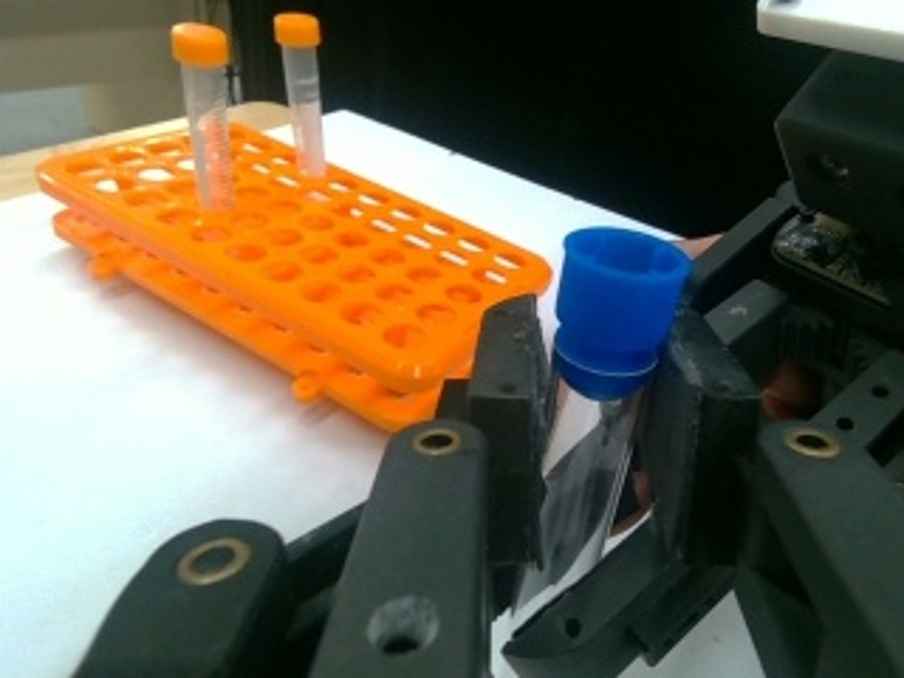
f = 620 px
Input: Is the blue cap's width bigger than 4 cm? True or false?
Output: False.
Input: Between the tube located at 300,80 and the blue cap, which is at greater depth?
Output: Probably the tube.
